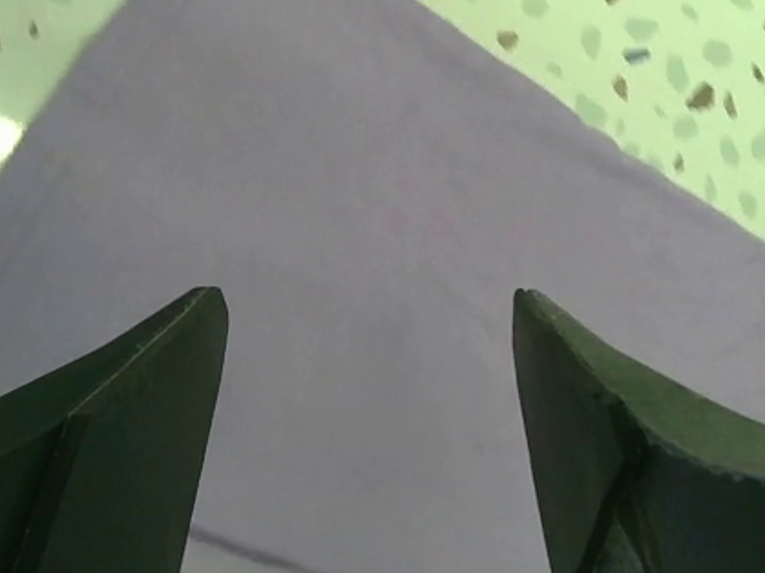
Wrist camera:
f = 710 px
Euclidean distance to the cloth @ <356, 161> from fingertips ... 16.0 centimetres
